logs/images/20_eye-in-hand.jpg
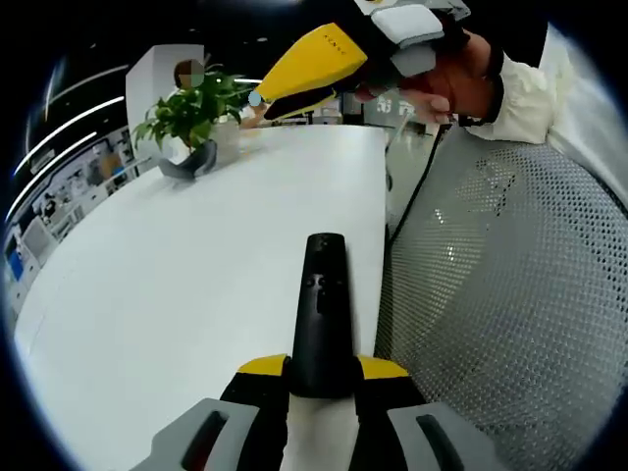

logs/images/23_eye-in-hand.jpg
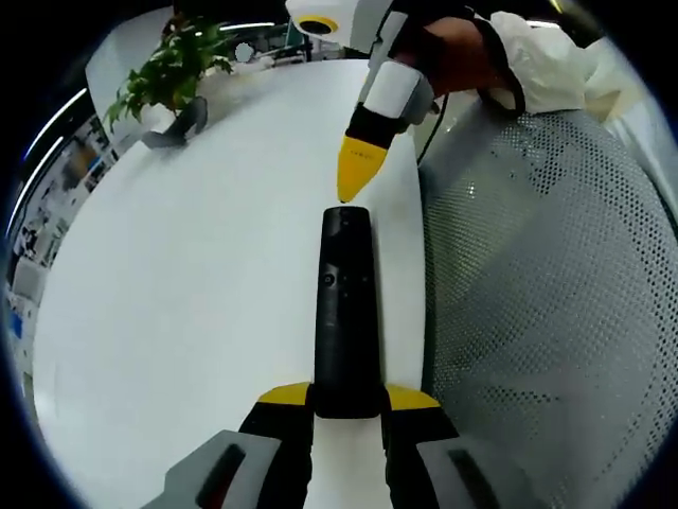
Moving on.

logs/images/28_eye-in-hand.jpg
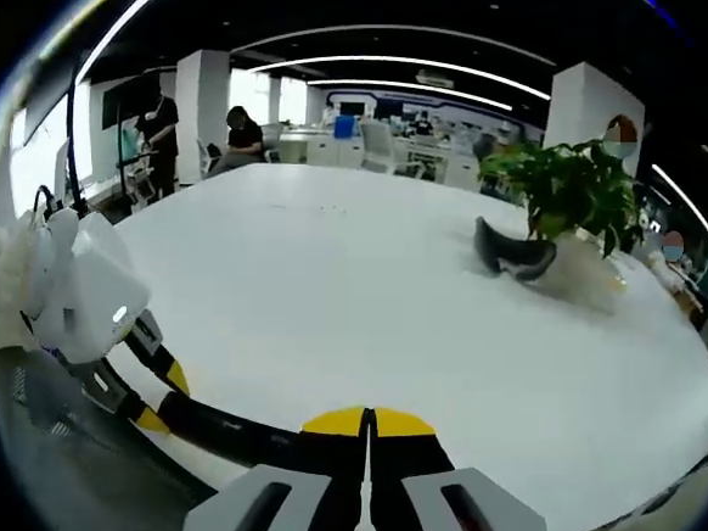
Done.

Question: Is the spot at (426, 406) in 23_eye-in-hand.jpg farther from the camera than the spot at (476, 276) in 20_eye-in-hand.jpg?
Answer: No.

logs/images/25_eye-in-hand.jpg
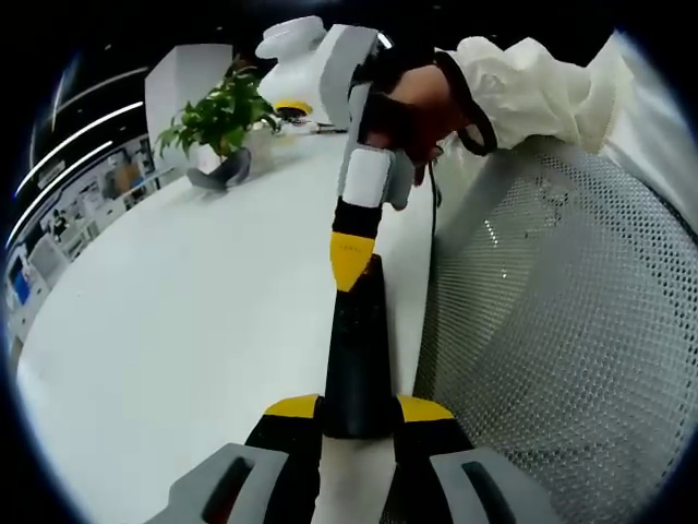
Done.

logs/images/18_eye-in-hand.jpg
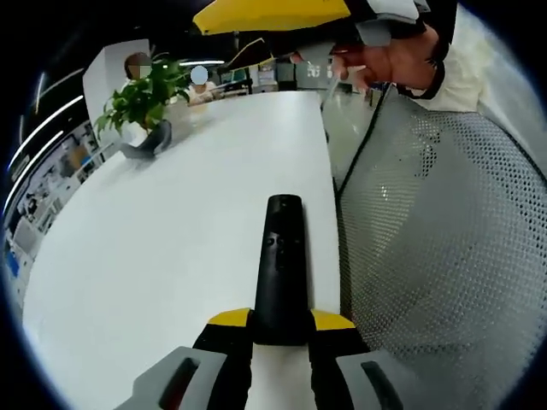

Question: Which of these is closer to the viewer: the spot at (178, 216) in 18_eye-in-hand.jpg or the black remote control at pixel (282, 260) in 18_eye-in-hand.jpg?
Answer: The black remote control at pixel (282, 260) in 18_eye-in-hand.jpg.

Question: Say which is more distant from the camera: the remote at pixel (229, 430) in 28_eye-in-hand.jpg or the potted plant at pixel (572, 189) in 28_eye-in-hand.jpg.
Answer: The potted plant.

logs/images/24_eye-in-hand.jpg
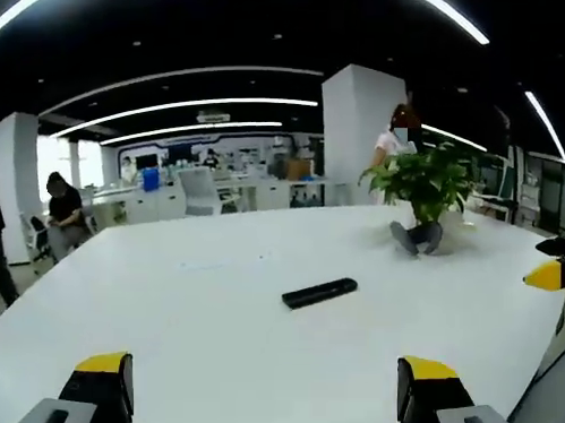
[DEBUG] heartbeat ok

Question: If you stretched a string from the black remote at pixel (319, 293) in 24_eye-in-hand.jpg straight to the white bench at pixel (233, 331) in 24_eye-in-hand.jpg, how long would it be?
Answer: 16.7 centimeters.

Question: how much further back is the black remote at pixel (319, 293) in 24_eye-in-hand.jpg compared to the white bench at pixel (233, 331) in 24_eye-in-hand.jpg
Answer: 8.9 centimeters.

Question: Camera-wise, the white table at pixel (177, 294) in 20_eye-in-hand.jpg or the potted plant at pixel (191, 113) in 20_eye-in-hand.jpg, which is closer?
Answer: The white table.

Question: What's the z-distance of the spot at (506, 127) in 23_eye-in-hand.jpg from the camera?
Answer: 11.7 centimeters.

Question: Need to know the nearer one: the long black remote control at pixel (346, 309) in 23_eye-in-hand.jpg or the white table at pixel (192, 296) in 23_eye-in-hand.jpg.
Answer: The long black remote control.

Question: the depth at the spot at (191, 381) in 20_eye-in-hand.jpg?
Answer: 10.4 centimeters.

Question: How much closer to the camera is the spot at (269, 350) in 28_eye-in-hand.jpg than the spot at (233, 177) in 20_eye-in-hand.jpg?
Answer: 14.4 centimeters.

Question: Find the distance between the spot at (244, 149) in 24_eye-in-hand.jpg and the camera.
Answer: 474.5 centimeters.

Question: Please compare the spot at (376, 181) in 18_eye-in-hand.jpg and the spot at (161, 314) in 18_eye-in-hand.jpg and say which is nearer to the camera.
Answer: The spot at (161, 314) in 18_eye-in-hand.jpg.

